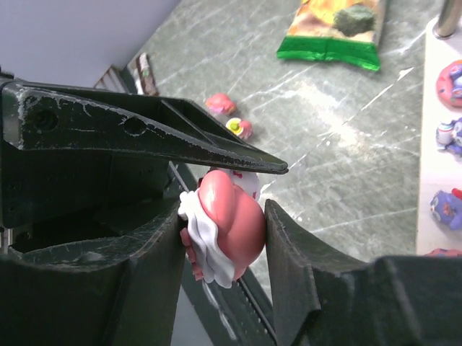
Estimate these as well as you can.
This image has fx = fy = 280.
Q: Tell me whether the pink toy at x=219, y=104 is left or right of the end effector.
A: Left
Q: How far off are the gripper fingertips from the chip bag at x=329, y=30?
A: 421 millimetres
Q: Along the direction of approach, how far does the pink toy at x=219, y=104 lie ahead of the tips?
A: 365 millimetres
